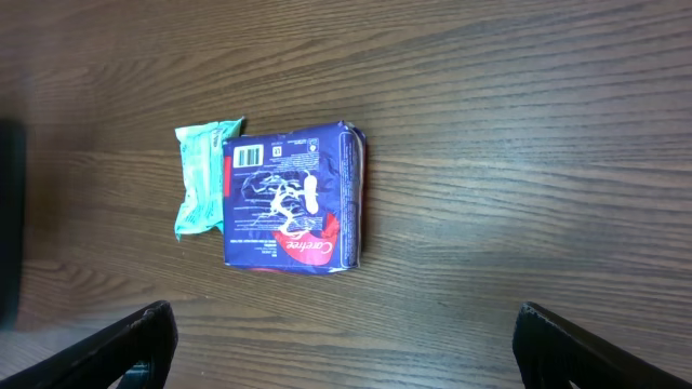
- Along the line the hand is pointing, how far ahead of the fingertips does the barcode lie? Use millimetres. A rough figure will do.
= 225
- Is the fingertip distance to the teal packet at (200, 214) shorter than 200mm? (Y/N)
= N
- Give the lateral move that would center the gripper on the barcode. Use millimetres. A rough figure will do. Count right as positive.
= -85
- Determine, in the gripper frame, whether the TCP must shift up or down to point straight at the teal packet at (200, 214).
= down
